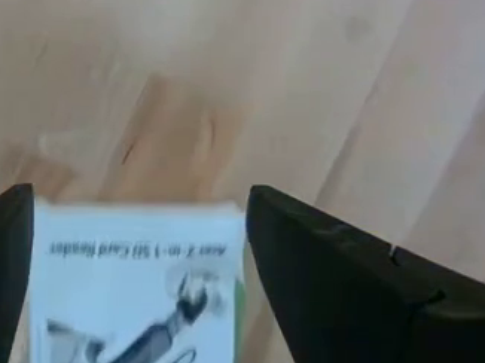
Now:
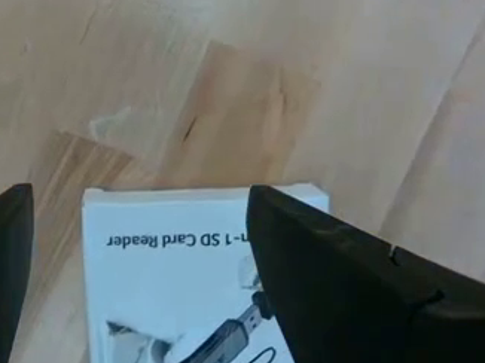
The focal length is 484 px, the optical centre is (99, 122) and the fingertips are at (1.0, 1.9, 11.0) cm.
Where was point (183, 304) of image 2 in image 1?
[116, 306]
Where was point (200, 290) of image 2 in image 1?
[130, 296]
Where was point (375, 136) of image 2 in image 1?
[291, 162]
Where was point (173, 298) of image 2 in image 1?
[106, 302]
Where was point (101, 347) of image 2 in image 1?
[40, 345]
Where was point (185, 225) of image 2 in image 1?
[121, 237]
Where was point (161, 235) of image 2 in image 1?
[98, 246]
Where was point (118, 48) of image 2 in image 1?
[68, 74]
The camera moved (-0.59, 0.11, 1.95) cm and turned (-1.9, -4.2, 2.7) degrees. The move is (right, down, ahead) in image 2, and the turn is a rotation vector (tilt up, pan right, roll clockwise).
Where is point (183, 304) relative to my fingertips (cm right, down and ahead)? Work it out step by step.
Same point in image 1: (116, 306)
Lens distortion: small
Corrected for the turn = (116, 306) rotated by (1.9, 4.2, -2.7) degrees = (159, 287)
Shift in x = 159 - 183 = -24 px
Pixels from centre = 159 - 99 = 60 px
Depth = (focal length * move right - pixels from centre * move ahead) / shift = (484 * (-0.59) - 60 * 1.95) / (-24) = (-285.56 - 117) / (-24) = -402.56 / (-24) = 16.8 cm
Right of the camera = (x - centre x) * depth / focal length = (183 - 99) * 16.8 / 484 = 2.9 cm
Down from the camera = (y - centre y) * depth / focal length = (304 - 122) * 16.8 / 484 = 6.3 cm
Offset = (right, down, depth) - fingertips = (2.9, 6.3, 16.8) - (1.0, 1.9, 11.0) = (1.9, 4.4, 5.8) cm
Would the fingertips close on that exact spot? no
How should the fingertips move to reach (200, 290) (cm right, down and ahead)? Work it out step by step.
Same point in image 1: (130, 296)
Lens distortion: small
Corrected for the turn = (130, 296) rotated by (1.9, 4.2, -2.7) degrees = (173, 277)
Shift in x = 173 - 200 = -27 px
Pixels from centre = 173 - 99 = 74 px
Depth = (focal length * move right - pixels from centre * move ahead) / shift = (484 * (-0.59) - 74 * 1.95) / (-27) = (-285.56 - 144.3) / (-27) = -429.86 / (-27) = 15.9 cm
Right of the camera = (x - centre x) * depth / focal length = (200 - 99) * 15.9 / 484 = 3.3 cm
Down from the camera = (y - centre y) * depth / focal length = (290 - 122) * 15.9 / 484 = 5.5 cm
Offset = (right, down, depth) - fingertips = (3.3, 5.5, 15.9) - (1.0, 1.9, 11.0) = (2.3, 3.6, 4.9) cm
Would the fingertips close on that exact spot? no
